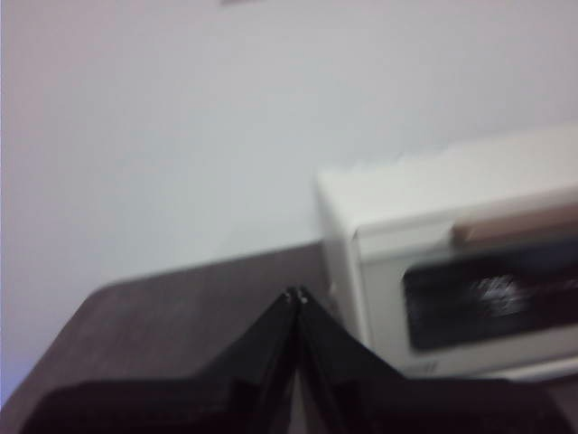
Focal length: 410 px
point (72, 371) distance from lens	55 centimeters
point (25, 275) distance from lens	76 centimeters
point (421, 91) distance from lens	72 centimeters
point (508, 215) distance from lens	32 centimeters
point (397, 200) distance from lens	36 centimeters
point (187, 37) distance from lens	67 centimeters
